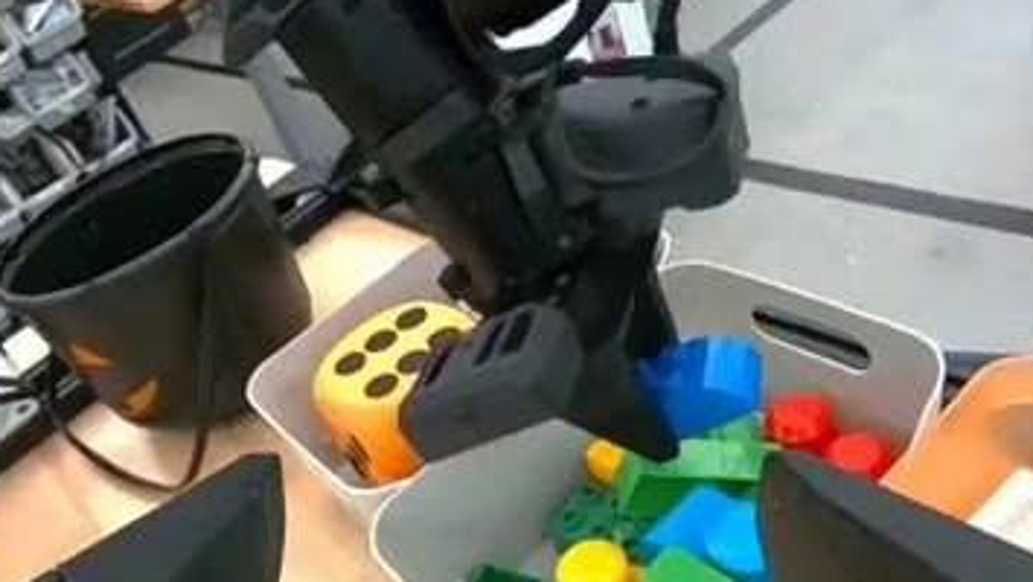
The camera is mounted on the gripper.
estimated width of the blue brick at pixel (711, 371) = 4.1 centimetres
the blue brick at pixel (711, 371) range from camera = 34.2 centimetres
